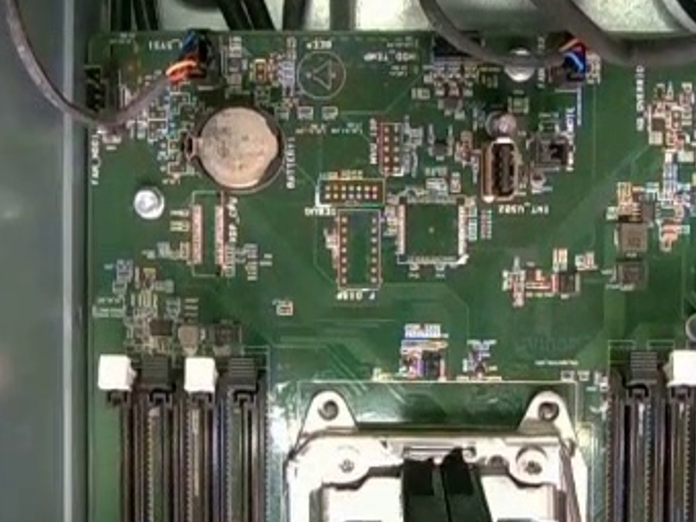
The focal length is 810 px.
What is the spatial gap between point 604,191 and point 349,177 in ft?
0.21

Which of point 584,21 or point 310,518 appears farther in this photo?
point 310,518

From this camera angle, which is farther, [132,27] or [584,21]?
[132,27]

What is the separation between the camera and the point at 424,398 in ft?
0.69

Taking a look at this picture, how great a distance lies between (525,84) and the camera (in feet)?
0.66

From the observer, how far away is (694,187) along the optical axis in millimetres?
201

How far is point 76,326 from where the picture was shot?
21.0 centimetres

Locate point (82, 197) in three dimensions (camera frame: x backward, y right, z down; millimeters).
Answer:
(-211, -68, -17)

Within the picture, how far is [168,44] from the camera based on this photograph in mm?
207

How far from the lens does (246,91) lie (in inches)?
8.13

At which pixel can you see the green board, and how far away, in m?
(559, 193), 0.203 m

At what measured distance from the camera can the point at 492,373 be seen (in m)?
0.21

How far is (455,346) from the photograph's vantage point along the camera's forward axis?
0.682ft

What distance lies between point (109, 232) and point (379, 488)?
3.70 inches

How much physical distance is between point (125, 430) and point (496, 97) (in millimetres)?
126

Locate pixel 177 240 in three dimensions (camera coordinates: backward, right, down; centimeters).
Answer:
(-21.0, -4.3, -0.6)
